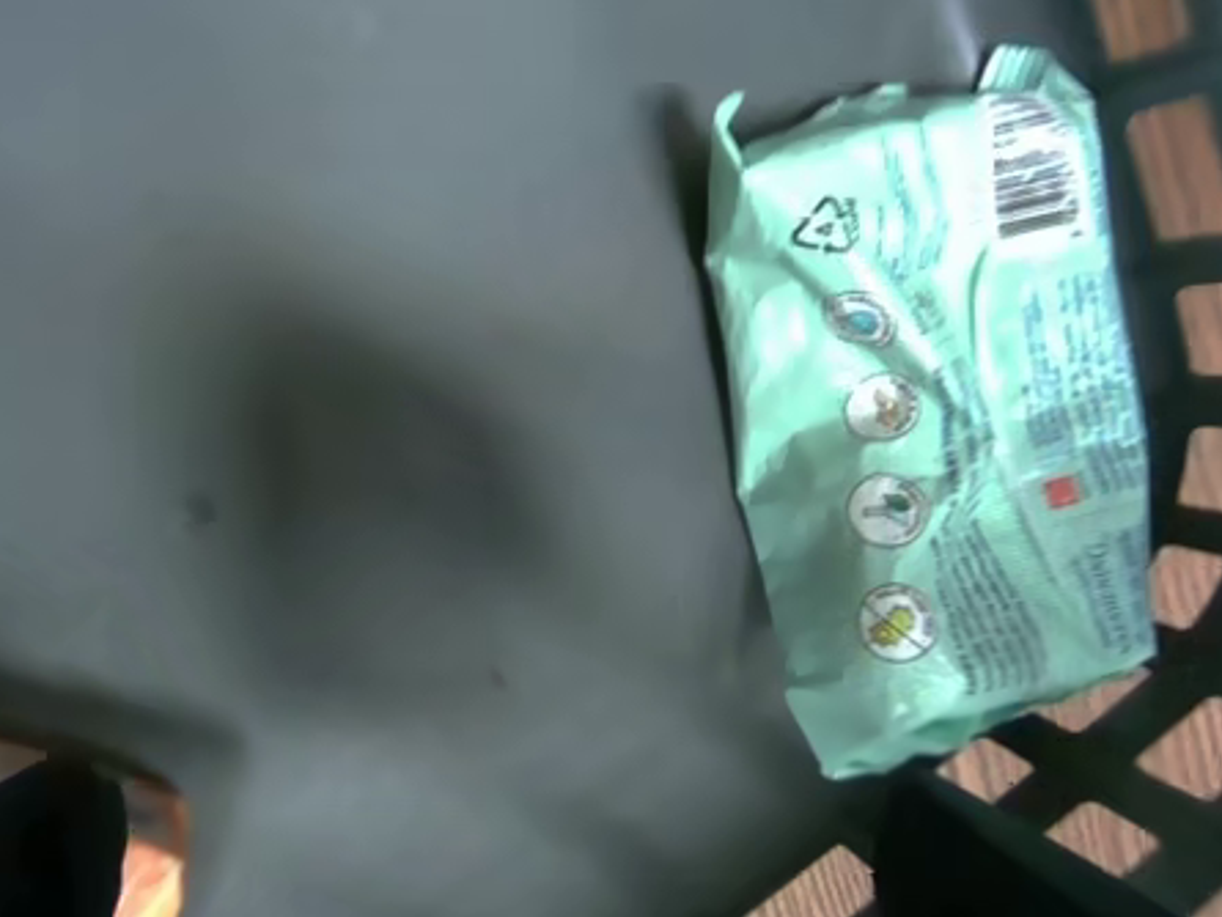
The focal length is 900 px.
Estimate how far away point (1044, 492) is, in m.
0.158
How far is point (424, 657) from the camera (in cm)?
15.9
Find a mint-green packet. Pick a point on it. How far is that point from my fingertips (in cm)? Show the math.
Where the fingertips would meet: at (479, 806), depth ≈ 9.5 cm
Mint-green packet: at (926, 407), depth ≈ 15.1 cm
Ahead = object depth − fingertip depth = 15.1 − 9.5 = 5.6 cm
Right of the fingertips ≈ 7.6 cm
Down from the fingertips ≈ -4.8 cm
Distance = √(ahead² + right² + down²) = √(5.6² + 7.6² + (-4.8)²) = 10.6 cm
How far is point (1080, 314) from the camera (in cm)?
15.7
